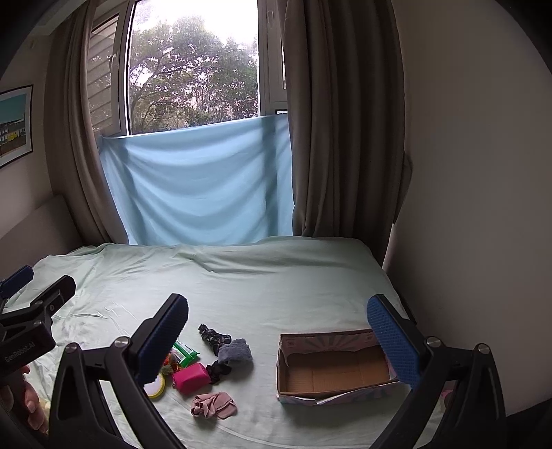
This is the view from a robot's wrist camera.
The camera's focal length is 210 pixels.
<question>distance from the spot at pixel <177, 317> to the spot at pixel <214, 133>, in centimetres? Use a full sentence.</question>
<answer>The spot at pixel <214, 133> lies at a distance from the spot at pixel <177, 317> of about 110.5 cm.</answer>
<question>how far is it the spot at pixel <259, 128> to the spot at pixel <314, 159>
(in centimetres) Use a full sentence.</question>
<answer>The actual distance between the spot at pixel <259, 128> and the spot at pixel <314, 159> is close to 36.7 cm.</answer>
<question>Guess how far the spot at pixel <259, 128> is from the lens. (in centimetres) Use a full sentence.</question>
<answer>By my estimate, the spot at pixel <259, 128> is 99.0 cm from the camera.</answer>
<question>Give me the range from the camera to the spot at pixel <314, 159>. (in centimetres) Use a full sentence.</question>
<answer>The distance between the lens and the spot at pixel <314, 159> is 84.6 cm.</answer>
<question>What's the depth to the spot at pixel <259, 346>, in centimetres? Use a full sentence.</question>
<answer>The camera is separated from the spot at pixel <259, 346> by 58.9 cm.</answer>
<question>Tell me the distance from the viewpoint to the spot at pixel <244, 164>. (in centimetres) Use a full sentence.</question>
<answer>The camera sees the spot at pixel <244, 164> at a depth of 108.3 cm.</answer>
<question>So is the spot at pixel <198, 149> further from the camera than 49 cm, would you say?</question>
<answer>yes</answer>
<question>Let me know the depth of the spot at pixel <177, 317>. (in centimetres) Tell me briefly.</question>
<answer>The depth of the spot at pixel <177, 317> is 10.0 cm.</answer>
